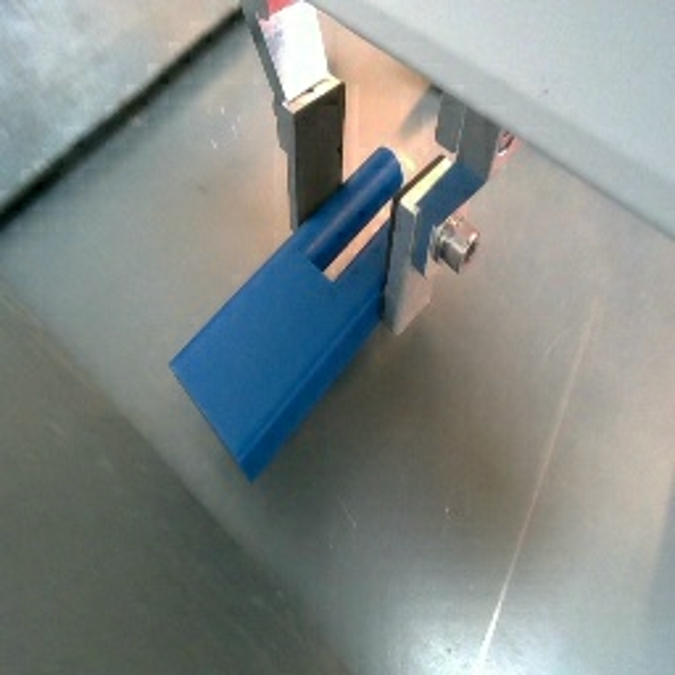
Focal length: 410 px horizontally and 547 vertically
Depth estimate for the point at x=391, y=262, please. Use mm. 126 mm
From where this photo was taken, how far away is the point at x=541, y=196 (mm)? 196 mm
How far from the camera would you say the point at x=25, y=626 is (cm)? 8.1 cm
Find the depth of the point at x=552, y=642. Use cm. 11.7 cm
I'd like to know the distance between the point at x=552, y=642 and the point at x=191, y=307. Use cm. 15.7 cm
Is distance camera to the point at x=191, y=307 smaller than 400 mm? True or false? True
